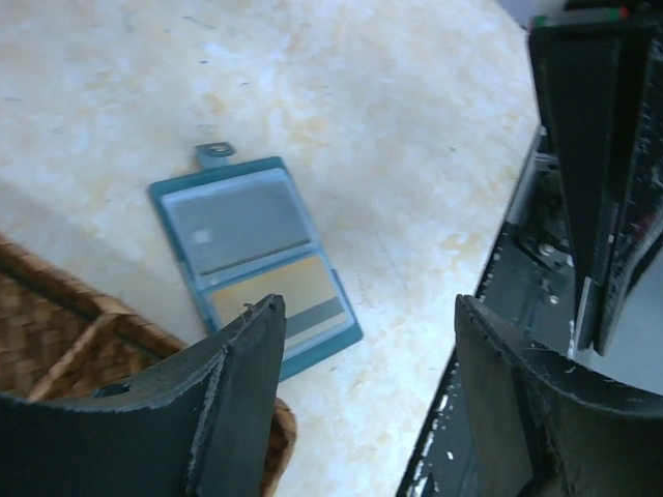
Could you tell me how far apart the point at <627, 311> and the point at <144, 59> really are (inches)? roughly 21.5 in
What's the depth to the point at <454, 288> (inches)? roughly 15.7 in
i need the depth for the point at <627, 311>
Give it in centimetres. roughly 48.7 cm
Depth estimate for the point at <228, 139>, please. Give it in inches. roughly 13.9 in
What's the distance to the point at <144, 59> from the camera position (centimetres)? roughly 34.5 cm
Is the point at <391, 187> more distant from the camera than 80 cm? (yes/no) no
